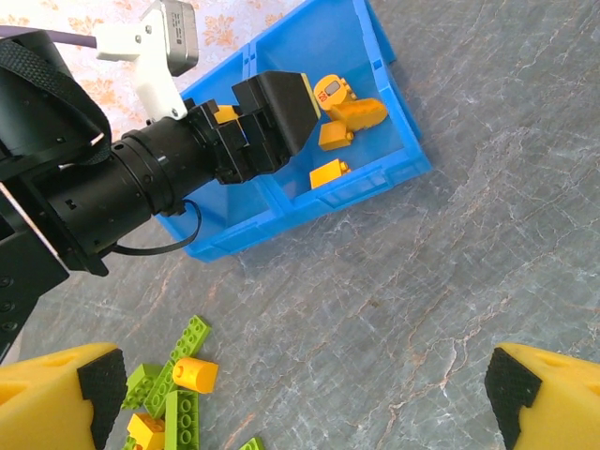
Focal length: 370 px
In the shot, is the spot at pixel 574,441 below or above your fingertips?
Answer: below
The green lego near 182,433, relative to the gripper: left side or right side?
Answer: left
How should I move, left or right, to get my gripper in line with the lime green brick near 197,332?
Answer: left
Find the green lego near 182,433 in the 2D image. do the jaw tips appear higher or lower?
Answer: higher
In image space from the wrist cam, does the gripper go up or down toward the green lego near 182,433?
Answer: down
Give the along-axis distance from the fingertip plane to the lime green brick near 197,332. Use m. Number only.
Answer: 0.289
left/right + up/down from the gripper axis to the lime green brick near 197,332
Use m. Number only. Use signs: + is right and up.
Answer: (-0.137, -0.258)
